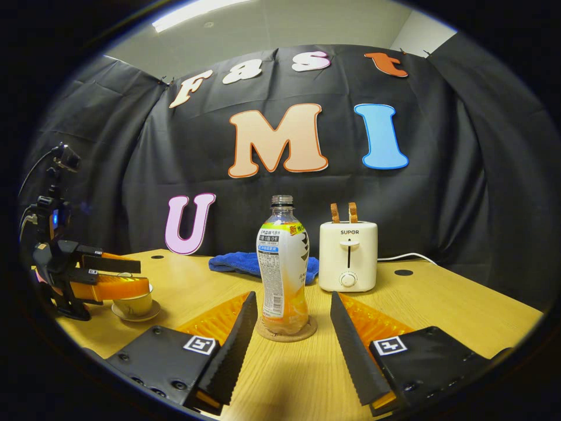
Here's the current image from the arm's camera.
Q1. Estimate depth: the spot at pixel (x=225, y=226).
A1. About 72.4 cm from the camera.

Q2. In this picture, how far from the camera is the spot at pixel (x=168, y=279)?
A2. Somewhere near 42.2 cm.

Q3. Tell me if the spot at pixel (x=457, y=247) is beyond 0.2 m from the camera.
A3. Yes.

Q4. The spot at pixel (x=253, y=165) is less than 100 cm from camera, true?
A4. Yes.

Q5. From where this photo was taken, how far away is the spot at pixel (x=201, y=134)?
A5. Around 78.3 cm.

